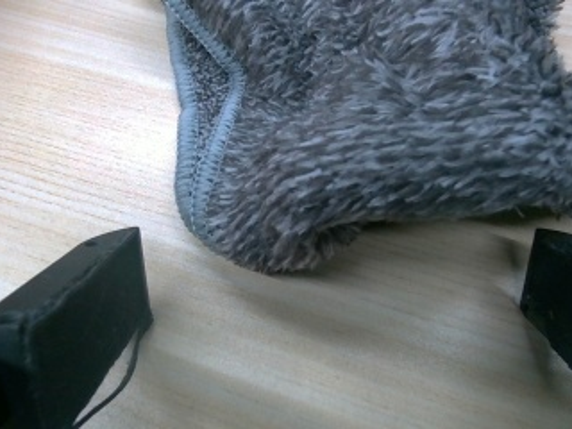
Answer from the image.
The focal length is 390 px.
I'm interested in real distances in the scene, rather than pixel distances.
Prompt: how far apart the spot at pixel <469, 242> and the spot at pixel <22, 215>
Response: ~12.5 cm.

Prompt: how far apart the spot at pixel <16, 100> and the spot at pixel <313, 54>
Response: ~10.5 cm.

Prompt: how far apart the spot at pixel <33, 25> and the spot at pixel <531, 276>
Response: ~18.5 cm.

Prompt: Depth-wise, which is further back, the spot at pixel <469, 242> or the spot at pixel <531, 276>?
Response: The spot at pixel <469, 242>.

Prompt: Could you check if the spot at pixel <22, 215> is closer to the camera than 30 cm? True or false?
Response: True.

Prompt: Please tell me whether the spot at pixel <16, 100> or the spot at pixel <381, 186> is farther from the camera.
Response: The spot at pixel <16, 100>.

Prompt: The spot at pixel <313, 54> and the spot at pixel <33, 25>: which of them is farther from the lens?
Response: The spot at pixel <33, 25>.

